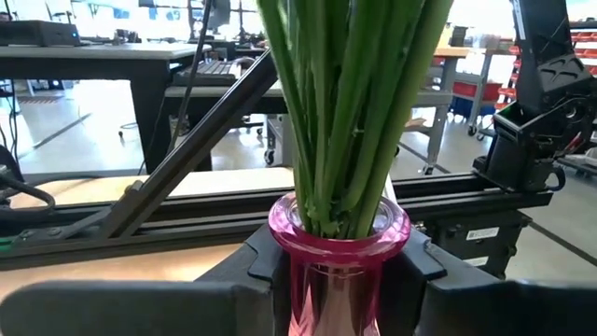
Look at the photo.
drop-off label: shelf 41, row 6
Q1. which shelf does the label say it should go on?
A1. it should go on shelf 41.

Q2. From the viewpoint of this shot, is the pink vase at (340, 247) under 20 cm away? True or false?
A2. True.

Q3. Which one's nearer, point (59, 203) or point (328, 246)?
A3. Point (328, 246).

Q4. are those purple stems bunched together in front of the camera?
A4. no, the stems are green.

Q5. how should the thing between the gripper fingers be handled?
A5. gently, and keep it level

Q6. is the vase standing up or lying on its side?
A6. it's standing upright.

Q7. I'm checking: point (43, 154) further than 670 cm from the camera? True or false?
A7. False.

